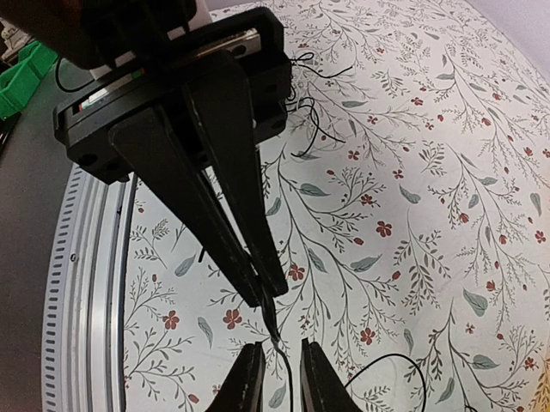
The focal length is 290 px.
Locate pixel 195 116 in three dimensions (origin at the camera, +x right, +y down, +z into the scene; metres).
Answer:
(-0.026, -0.028, 0.089)

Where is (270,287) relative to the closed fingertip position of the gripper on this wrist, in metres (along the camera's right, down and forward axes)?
(-0.003, -0.023, 0.005)

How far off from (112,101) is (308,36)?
1.492 ft

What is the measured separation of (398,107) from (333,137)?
10.8 centimetres

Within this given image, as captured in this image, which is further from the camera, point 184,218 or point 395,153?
point 395,153

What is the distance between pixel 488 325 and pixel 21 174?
723mm

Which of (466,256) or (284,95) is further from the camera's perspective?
(466,256)

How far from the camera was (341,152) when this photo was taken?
0.32 m

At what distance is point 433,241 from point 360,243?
7.6cm

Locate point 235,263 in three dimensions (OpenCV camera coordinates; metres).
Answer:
(-0.014, 0.020, 0.095)

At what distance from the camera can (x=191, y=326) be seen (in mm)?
254

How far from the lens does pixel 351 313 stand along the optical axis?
9.54 inches

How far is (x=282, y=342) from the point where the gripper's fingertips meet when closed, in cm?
16.1

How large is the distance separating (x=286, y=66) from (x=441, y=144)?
27.8cm

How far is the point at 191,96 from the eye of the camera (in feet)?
0.29

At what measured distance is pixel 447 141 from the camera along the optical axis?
0.31 metres

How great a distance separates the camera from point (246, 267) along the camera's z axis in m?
0.10

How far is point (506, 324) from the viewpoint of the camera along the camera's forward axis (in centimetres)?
20.8

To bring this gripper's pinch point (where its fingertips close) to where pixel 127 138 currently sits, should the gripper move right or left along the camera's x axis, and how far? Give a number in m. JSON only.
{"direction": "left", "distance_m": 0.050}

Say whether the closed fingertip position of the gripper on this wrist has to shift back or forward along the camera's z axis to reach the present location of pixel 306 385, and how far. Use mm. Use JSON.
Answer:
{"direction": "back", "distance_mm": 28}

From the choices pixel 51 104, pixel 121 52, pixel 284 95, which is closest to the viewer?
pixel 121 52

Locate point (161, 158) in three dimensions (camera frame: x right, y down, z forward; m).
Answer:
(-0.037, -0.015, 0.088)

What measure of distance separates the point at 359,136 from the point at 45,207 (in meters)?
0.46

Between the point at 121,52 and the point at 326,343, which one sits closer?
the point at 121,52

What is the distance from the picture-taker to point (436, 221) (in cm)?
27.0

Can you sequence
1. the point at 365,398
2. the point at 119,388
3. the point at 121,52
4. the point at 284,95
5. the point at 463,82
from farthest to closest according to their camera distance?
the point at 463,82
the point at 119,388
the point at 365,398
the point at 284,95
the point at 121,52

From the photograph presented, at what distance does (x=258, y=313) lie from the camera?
25.2 cm
